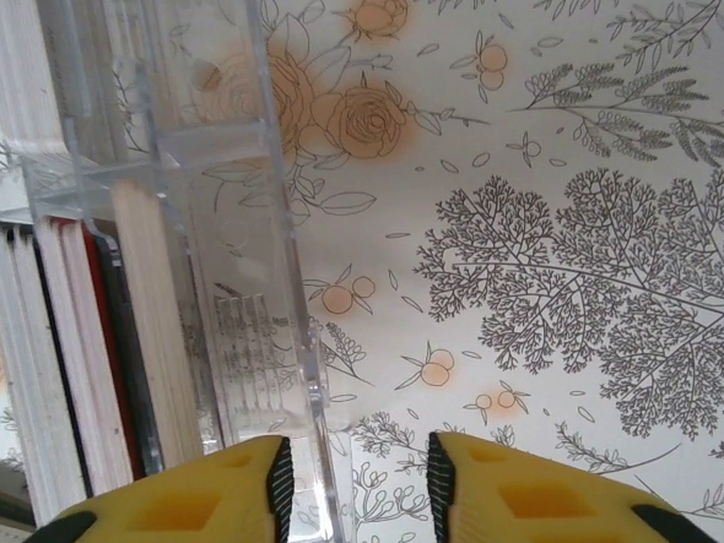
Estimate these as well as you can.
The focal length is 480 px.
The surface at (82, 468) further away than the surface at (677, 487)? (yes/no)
No

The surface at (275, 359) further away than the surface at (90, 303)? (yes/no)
Yes

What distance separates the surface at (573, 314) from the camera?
18.8 centimeters

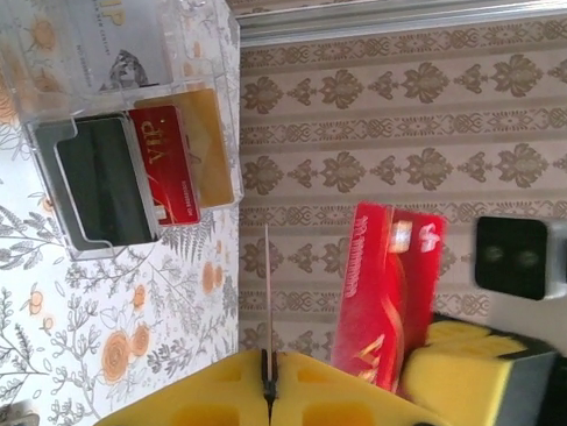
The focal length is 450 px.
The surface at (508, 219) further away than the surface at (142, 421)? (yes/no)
Yes

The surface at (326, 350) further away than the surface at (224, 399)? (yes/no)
Yes

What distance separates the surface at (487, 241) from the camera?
24.9 centimeters

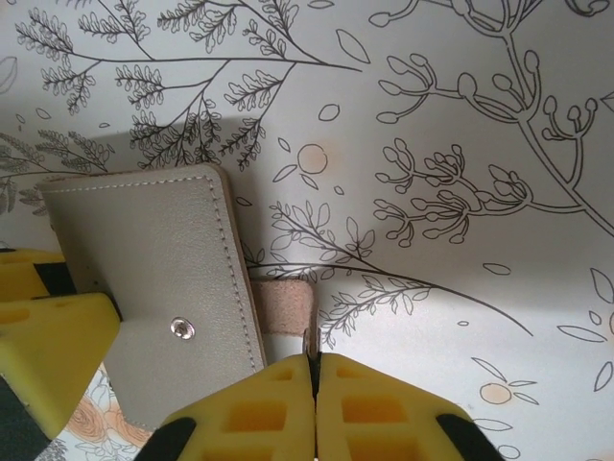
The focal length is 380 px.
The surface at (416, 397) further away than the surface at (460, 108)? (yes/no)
No

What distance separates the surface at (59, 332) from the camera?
10.8 centimeters

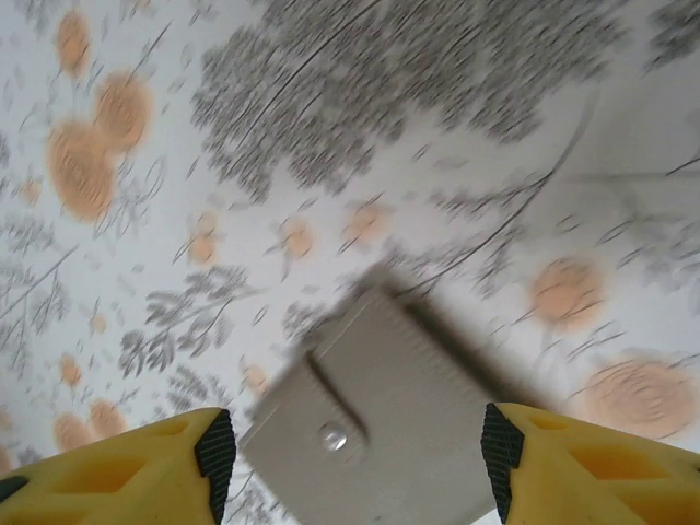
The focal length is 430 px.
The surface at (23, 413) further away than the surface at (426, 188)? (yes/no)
Yes

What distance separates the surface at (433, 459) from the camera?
15.5 centimeters

